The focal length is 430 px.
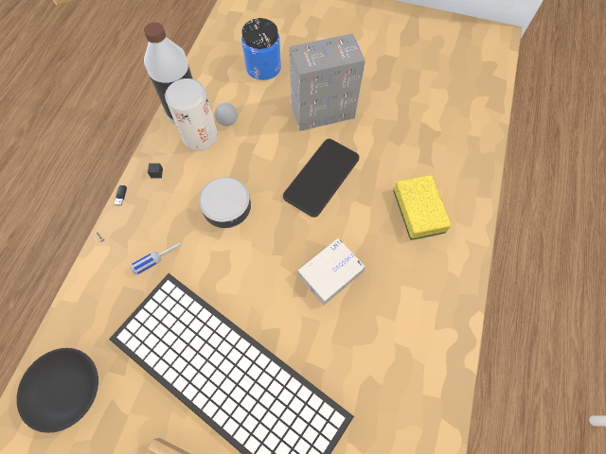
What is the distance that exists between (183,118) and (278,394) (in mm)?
462

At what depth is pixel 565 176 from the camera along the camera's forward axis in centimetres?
163.6

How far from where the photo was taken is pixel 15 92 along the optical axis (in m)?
1.78

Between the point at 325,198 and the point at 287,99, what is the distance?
23.4 cm

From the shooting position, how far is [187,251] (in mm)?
721

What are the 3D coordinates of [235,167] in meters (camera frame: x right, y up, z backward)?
(-0.124, 0.108, -0.787)

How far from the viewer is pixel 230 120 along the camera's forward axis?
0.80 metres

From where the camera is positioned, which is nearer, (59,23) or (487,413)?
(487,413)

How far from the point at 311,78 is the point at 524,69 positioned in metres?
1.55

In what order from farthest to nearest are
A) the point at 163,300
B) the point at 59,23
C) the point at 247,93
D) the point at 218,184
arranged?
the point at 59,23
the point at 247,93
the point at 218,184
the point at 163,300

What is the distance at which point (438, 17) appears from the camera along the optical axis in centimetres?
94.6

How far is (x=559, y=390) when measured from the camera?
1.33m

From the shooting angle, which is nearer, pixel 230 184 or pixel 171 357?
pixel 171 357

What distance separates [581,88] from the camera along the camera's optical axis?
1811 mm

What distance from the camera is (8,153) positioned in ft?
5.46

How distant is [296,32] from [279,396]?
73.0cm

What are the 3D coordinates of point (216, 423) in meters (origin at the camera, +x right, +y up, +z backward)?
(-0.121, -0.275, -0.602)
